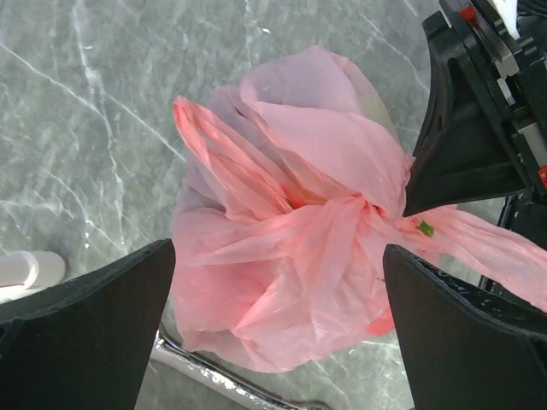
Question: How far does the crumpled bag at pixel 299,231 lie from the point of view of this shot, in centimeters? No need to be exact. Tell me briefly.
Answer: It's 24 cm away.

Question: Depth-wise, which is further back, point 182,268 or point 138,41? Tell me briefly.
Answer: Point 138,41 is more distant.

Question: Which is at a greater distance from the camera, point 8,20 or point 191,138? Tell me briefly.
Answer: Farther: point 8,20

